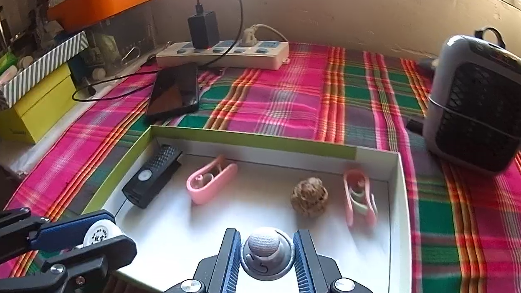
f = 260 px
- Which side of the black phone, left or right, should a spoon go if it must sit between the black phone and the power strip in the picture?
= right
- To bring the camera into contact with one of the black phone or the walnut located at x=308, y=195, which needs less travel?
= the walnut
- After rotating the image 360 degrees, does the black phone appear to the left of the power strip?
= yes
- Dragging both straight at the camera, does the walnut reach it after the black phone?
= no
